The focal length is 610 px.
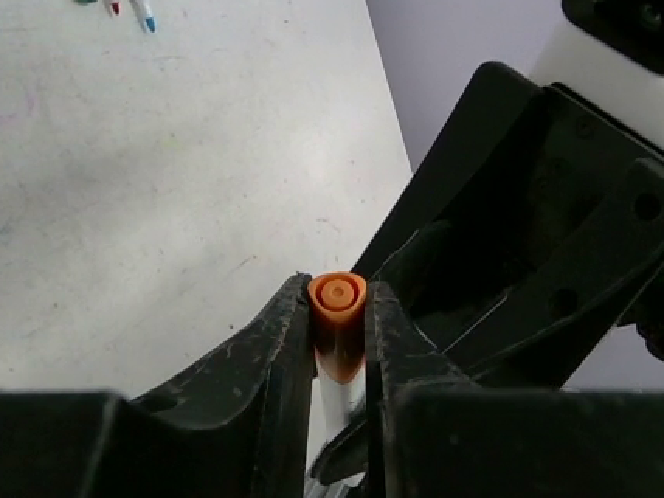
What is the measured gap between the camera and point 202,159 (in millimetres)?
374

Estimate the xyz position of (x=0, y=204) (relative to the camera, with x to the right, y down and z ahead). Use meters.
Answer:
(-0.137, -0.019, 0.257)

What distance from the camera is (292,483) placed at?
102 mm

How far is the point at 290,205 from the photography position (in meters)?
0.460

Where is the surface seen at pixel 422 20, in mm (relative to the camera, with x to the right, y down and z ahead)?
(104, -261, 683)

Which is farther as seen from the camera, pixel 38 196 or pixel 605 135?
pixel 38 196

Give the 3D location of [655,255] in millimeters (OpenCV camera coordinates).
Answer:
(84, 2, 154)

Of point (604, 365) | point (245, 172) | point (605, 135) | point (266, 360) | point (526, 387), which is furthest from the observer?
point (604, 365)

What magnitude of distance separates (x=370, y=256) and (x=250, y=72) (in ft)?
0.940

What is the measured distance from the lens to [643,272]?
164mm

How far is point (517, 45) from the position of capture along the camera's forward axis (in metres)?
0.657

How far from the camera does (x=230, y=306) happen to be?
383mm

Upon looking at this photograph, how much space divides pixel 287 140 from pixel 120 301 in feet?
0.675

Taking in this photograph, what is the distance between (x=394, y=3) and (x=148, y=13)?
41.9 cm

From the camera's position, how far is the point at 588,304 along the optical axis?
0.525ft

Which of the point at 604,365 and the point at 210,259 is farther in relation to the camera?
the point at 604,365

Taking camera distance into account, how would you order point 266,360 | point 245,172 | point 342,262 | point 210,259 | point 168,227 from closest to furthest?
1. point 266,360
2. point 168,227
3. point 210,259
4. point 245,172
5. point 342,262

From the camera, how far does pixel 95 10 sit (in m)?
0.312

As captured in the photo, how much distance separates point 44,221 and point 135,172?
0.063 metres

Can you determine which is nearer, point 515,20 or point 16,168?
point 16,168

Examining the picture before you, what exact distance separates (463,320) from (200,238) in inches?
8.79

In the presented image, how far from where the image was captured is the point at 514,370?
0.617 feet

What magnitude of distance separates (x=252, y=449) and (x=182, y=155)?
0.310 m
